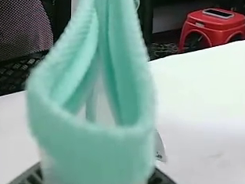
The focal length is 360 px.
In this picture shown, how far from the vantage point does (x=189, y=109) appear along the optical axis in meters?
0.48

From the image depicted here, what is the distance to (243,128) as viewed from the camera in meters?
0.45

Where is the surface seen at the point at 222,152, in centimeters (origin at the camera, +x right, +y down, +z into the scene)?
(10.9, 6.7, 40.3)

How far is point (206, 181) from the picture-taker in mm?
361

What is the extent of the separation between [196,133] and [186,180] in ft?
0.28

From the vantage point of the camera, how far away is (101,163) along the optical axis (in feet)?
0.38

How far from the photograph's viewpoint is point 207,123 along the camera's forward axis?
1.485ft

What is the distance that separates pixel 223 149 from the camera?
16.10 inches

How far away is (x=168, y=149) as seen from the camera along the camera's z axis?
15.83 inches

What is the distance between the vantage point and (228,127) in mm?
447

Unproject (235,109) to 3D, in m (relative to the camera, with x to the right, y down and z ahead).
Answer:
(0.149, 0.022, 0.484)

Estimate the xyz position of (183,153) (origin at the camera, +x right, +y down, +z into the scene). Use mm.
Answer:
(66, 67, 398)

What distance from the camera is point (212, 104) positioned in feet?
1.62
